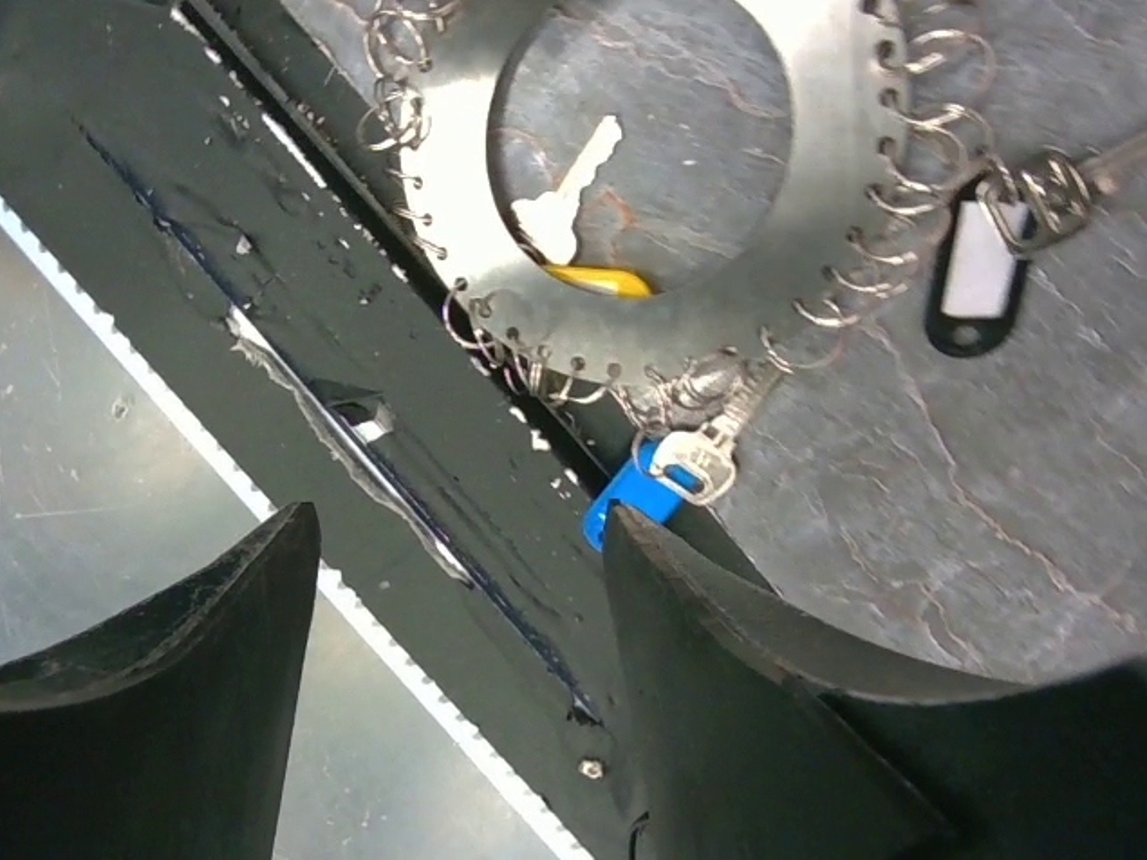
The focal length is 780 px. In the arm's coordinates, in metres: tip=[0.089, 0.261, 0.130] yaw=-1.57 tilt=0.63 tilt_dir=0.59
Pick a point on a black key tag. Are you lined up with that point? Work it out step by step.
Black key tag: pixel (981, 273)
Going straight down, the gripper lands at: (592, 365)
Error right in the image ≈ 0.101 m
Error up in the image ≈ 0.033 m
Image right, in the arm's axes = (cos(yaw), sin(yaw)) = (cos(-1.57), sin(-1.57)) = (0.001, -1.000)
Image up, in the arm's axes = (-sin(yaw), cos(yaw)) = (1.000, 0.001)
Move = error right * image right + error up * image up = 0.101 * (0.001, -1.000) + 0.033 * (1.000, 0.001) = (0.033, -0.101) m
Goal = tip + move = (0.089, 0.261) + (0.033, -0.101) = (0.122, 0.160) m
Length of the move = sqrt(0.033^2 + (-0.101)^2) = 0.106 m
Lined up (within 0.02 m)? 0.106 >= 0.02, so no
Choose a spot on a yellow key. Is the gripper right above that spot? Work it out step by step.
Yellow key: pixel (604, 280)
Going straight down, the gripper lands at: (592, 365)
Error right in the image ≈ 0.002 m
Error up in the image ≈ 0.026 m
Image right, in the arm's axes = (cos(yaw), sin(yaw)) = (cos(-1.57), sin(-1.57)) = (0.001, -1.000)
Image up, in the arm's axes = (-sin(yaw), cos(yaw)) = (1.000, 0.001)
Move = error right * image right + error up * image up = 0.002 * (0.001, -1.000) + 0.026 * (1.000, 0.001) = (0.026, -0.002) m
Goal = tip + move = (0.089, 0.261) + (0.026, -0.002) = (0.115, 0.259) m
Length of the move = sqrt(0.026^2 + (-0.002)^2) = 0.026 m
Lined up (within 0.02 m)? 0.026 >= 0.02, so no
